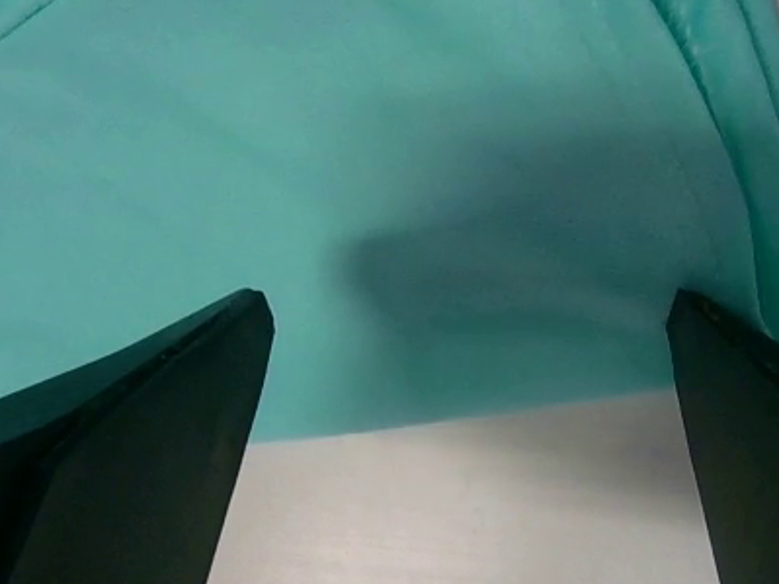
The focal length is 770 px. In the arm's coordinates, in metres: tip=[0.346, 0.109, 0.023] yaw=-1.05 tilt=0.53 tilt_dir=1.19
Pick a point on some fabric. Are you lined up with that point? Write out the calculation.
Fabric: at (387, 38)
Going straight down, the gripper lands at: (492, 281)
Error right in the picture ≈ -0.020 m
Error up in the picture ≈ 0.050 m
Picture right, in the arm's axes = (cos(yaw), sin(yaw)) = (cos(-1.05), sin(-1.05)) = (0.498, -0.867)
Picture up, in the arm's axes = (-sin(yaw), cos(yaw)) = (0.867, 0.498)
Move = error right × picture right + error up × picture up = -0.020 × (0.498, -0.867) + 0.050 × (0.867, 0.498) = (0.033, 0.042) m
New position = tip + move = (0.346, 0.109) + (0.033, 0.042) = (0.379, 0.151) m
Length of the move = √(0.033² + 0.042²) = 0.053 m
Lined up (within 0.02 m)? 0.053 ≥ 0.02, so no
